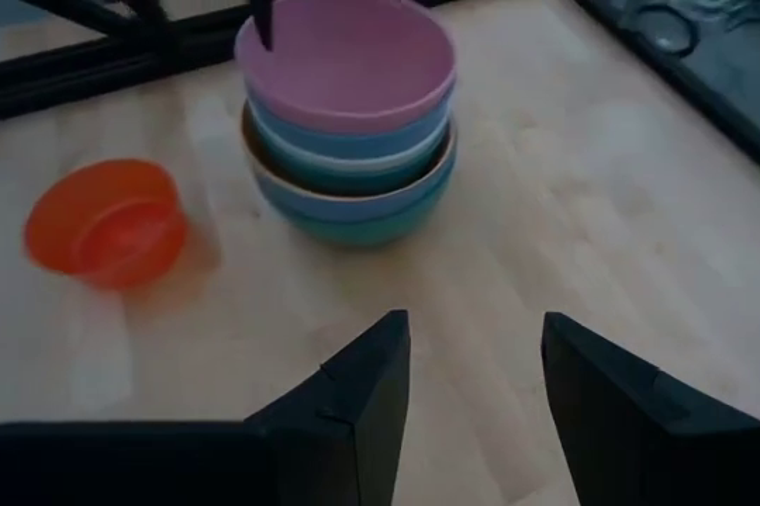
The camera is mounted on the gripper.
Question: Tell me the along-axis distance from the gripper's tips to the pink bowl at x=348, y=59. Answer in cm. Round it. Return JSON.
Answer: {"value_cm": 29}

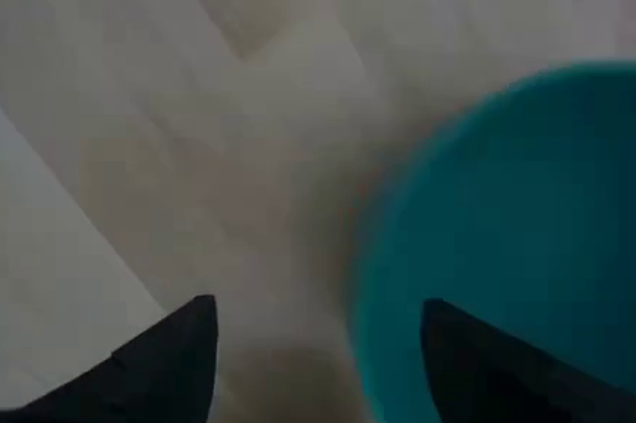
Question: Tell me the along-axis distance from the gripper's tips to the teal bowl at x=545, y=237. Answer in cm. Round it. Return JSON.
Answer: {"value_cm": 10}

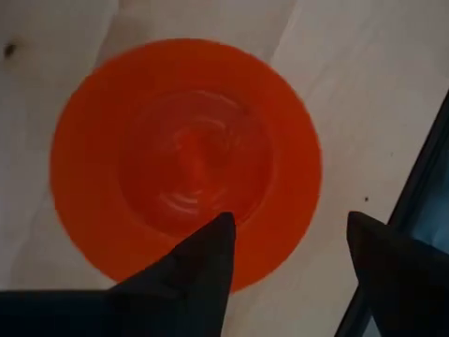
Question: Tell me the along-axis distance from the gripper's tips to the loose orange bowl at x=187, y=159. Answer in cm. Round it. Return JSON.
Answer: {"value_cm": 7}

